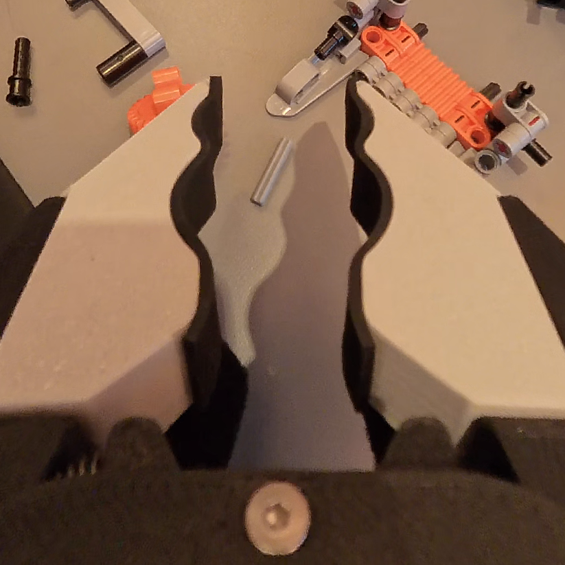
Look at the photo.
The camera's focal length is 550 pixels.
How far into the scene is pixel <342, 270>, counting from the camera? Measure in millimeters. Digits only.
175
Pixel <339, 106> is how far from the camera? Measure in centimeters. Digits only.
17.9
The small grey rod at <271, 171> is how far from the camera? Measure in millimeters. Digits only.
172
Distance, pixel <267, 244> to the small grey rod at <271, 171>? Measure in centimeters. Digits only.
2.3
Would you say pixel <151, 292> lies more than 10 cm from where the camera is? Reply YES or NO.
NO.
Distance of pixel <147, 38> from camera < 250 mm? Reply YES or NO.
YES.
